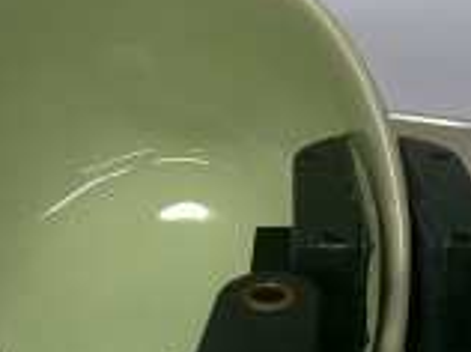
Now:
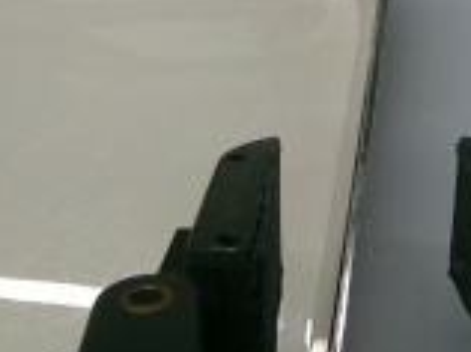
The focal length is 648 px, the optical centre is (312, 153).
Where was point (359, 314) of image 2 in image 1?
out of view
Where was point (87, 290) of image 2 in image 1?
out of view
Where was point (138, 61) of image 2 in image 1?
hidden
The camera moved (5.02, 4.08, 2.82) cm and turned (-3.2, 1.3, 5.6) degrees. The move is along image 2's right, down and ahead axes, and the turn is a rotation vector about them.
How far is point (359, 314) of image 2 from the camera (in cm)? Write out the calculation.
Same point in image 1: out of view, so can't triangulate
Depth ≈ 12.8 cm
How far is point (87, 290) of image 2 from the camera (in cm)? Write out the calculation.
Same point in image 1: out of view, so can't triangulate
Depth ≈ 14.2 cm
